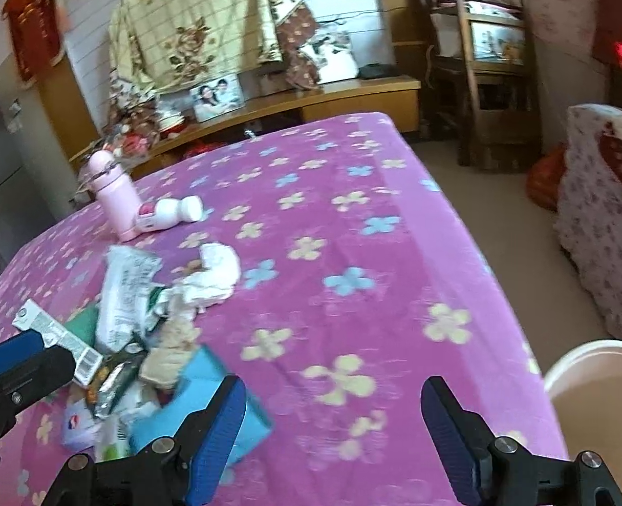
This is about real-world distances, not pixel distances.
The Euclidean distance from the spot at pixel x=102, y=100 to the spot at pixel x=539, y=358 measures 2.333 metres.
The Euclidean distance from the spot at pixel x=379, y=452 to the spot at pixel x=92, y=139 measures 2.194 metres.
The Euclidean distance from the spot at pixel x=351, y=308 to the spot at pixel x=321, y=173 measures 0.283 metres.
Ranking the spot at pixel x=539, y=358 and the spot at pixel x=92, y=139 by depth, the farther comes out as the spot at pixel x=92, y=139.
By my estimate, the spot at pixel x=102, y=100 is 1.438 metres from the camera.
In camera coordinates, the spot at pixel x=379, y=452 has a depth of 0.162 metres.
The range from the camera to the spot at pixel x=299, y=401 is 0.204 metres.
